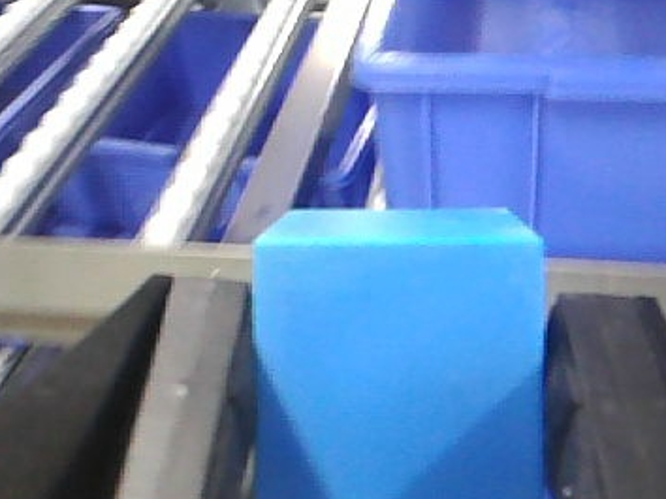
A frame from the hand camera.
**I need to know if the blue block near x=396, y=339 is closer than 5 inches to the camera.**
Yes.

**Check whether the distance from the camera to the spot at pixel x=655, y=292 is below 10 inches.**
No.

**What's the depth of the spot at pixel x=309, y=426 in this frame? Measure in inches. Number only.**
4.5

